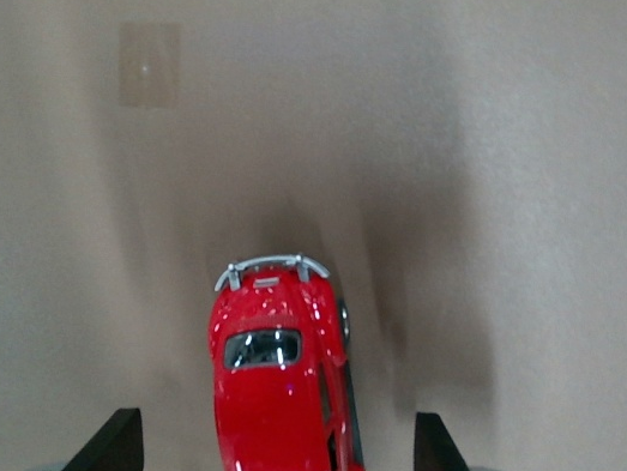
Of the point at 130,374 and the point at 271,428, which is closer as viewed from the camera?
the point at 271,428

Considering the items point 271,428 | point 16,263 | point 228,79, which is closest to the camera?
point 271,428

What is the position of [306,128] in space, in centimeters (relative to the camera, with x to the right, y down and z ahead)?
(-0.2, -3.5, 15.5)

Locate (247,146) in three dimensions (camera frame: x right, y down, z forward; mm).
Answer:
(-22, -30, 159)

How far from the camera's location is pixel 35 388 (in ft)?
0.604

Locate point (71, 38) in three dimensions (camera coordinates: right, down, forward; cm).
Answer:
(-8.4, -6.8, 16.3)

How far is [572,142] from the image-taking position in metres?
0.144

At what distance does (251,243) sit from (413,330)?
63 millimetres

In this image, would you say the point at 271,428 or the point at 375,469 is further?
the point at 375,469

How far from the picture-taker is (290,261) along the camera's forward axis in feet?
0.512

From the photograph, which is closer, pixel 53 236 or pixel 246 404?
pixel 246 404

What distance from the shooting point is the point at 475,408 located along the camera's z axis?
0.158 metres

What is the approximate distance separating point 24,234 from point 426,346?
0.155 meters

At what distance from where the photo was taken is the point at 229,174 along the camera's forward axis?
0.528ft

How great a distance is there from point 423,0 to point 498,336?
0.362ft

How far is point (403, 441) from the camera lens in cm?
16.4

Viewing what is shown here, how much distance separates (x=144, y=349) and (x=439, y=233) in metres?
0.117

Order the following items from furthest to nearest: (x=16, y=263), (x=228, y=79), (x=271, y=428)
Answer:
(x=16, y=263)
(x=228, y=79)
(x=271, y=428)

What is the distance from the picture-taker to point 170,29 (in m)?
0.158

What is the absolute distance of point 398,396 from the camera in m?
0.162

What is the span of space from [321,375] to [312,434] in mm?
17

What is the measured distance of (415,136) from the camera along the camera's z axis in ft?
0.493

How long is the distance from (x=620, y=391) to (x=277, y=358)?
0.376 feet
